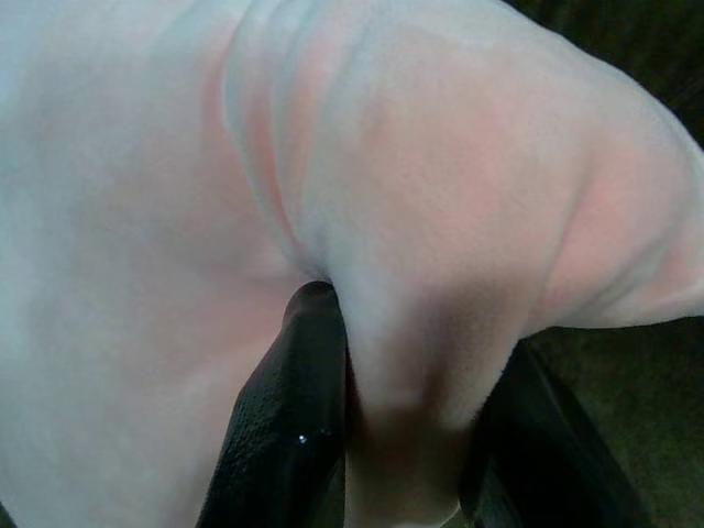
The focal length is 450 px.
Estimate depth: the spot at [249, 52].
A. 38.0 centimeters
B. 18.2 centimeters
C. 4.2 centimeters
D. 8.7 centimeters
D
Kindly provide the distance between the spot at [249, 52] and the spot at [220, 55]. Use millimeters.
12 millimeters
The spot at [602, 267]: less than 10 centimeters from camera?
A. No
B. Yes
B
